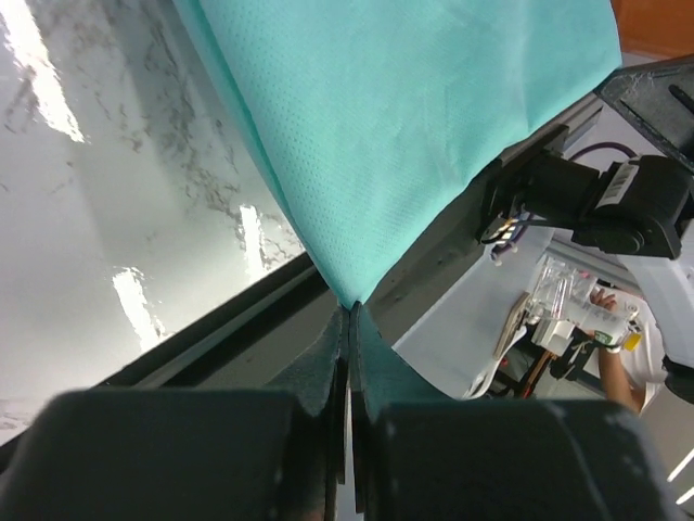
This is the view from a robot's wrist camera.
Q: What's the distance from my viewpoint to pixel (519, 135)?
Options: 44 cm | 30 cm | 21 cm
A: 21 cm
Q: Compute the depth of pixel (49, 43) in camera coordinates.
Options: 5 cm | 10 cm
A: 10 cm
Q: Pixel (60, 486) to pixel (48, 153), how far?
Options: 10 cm | 6 cm
A: 10 cm
Q: please estimate depth for pixel (60, 486)
Options: 8 cm | 3 cm | 5 cm
A: 3 cm
Q: does the camera sit more than 20 cm from pixel (407, 228)
Options: Yes | No
A: No
